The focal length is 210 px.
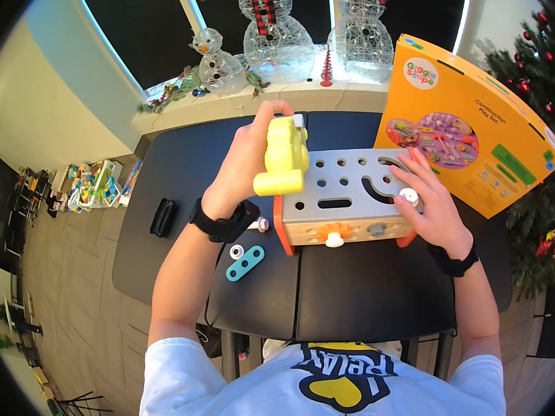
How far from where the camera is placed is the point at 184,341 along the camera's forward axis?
0.770ft

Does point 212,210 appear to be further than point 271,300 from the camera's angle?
No

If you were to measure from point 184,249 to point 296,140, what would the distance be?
0.200m

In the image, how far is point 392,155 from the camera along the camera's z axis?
317 millimetres

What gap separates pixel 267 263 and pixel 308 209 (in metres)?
0.197

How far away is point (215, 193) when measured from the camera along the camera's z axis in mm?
257

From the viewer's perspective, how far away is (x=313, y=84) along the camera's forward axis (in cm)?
118.9

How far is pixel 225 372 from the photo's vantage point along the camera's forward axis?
1.324 feet

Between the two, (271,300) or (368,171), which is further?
(271,300)

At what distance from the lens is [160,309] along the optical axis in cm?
26.2

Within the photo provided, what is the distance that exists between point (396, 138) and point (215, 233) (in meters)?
0.433

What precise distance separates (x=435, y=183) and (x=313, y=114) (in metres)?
0.436

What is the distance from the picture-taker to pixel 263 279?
447 mm

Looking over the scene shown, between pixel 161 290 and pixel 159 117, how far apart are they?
166.8cm

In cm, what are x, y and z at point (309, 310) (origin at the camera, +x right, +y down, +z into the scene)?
(6.2, 20.7, 39.2)

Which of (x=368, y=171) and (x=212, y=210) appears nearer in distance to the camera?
(x=212, y=210)

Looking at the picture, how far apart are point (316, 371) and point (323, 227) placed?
23.5 centimetres

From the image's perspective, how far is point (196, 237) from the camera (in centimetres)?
26.0

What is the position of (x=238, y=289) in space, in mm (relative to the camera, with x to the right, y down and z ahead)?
(-87, 180, 446)

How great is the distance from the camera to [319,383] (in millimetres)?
223

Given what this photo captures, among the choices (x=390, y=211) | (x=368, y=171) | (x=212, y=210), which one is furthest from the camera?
(x=368, y=171)

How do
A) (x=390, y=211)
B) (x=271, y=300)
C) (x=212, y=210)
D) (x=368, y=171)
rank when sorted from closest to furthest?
1. (x=212, y=210)
2. (x=390, y=211)
3. (x=368, y=171)
4. (x=271, y=300)

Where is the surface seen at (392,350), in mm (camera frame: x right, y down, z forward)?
(276, 353, 378)
